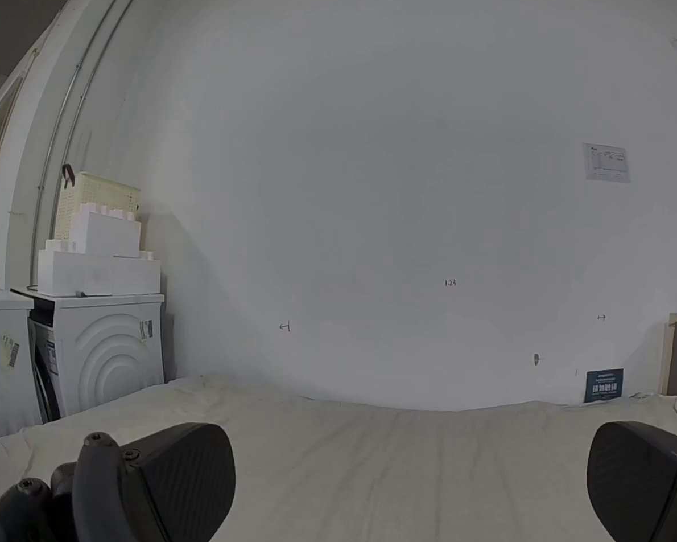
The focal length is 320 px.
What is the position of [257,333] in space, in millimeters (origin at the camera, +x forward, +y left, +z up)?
(1331, 346, -260)

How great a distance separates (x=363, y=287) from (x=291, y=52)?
1220mm

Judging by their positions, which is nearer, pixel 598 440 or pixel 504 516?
pixel 598 440

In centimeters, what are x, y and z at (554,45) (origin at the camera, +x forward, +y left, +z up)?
(100.1, -92.9, 106.5)

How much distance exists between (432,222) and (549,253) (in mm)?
459

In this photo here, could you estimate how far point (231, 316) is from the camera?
4.513 ft

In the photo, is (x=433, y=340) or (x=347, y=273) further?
(x=347, y=273)

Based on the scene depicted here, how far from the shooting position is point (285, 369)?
4.212 ft

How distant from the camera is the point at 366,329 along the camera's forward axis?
119.3 cm

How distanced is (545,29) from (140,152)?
89.33 inches

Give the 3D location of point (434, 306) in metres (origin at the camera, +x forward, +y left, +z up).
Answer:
(1.125, -0.344, -0.128)

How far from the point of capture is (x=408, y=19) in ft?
4.010

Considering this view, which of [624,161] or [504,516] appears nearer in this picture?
[504,516]

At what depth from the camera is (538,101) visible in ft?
3.379

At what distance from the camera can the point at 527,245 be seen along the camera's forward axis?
3.391 ft

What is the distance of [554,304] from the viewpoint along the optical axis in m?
0.991

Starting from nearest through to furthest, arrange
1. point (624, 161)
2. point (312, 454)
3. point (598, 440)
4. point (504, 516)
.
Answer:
1. point (598, 440)
2. point (504, 516)
3. point (312, 454)
4. point (624, 161)

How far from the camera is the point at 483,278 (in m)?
1.078

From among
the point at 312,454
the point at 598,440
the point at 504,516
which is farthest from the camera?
the point at 312,454

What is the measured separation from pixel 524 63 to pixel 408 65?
0.525 meters

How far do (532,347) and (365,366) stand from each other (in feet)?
2.073

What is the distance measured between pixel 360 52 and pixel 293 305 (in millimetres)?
1169

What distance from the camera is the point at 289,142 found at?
1340 mm
